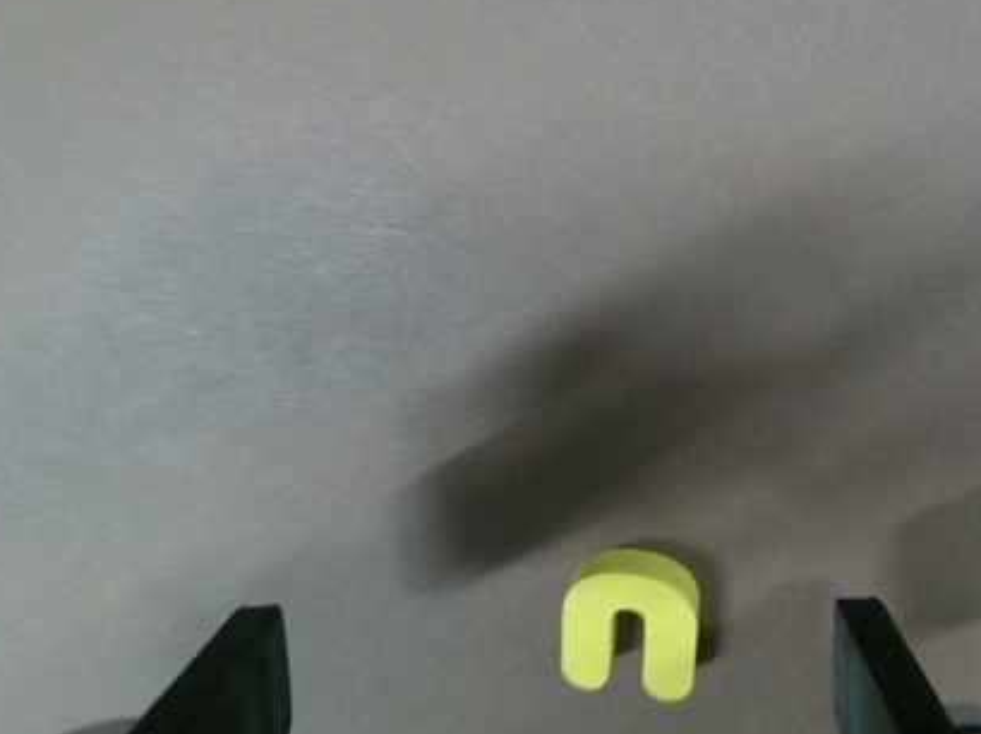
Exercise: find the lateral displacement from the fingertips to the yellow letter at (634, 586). Roughly 12 mm right for the yellow letter at (634, 586).
